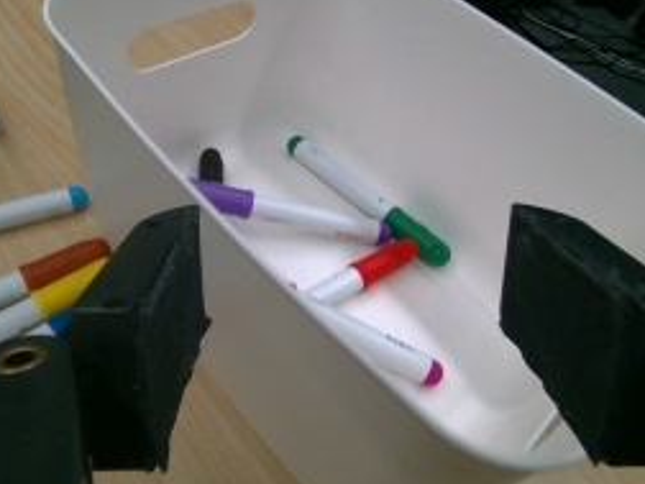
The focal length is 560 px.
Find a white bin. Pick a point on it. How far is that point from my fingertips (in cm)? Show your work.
Where the fingertips would meet: pixel (350, 237), depth ≈ 11.2 cm
White bin: pixel (369, 67), depth ≈ 33.9 cm
Forward = object depth − fingertip depth = 33.9 − 11.2 = 22.7 cm
Right of the fingertips ≈ 3.0 cm
Down from the fingertips ≈ -9.0 cm
Total distance = √(forward² + right² + down²) = √(22.7² + 3.0² + (-9.0)²) = 24.6 cm
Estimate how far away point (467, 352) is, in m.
0.317
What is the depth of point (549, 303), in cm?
8.3
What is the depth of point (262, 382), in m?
0.214
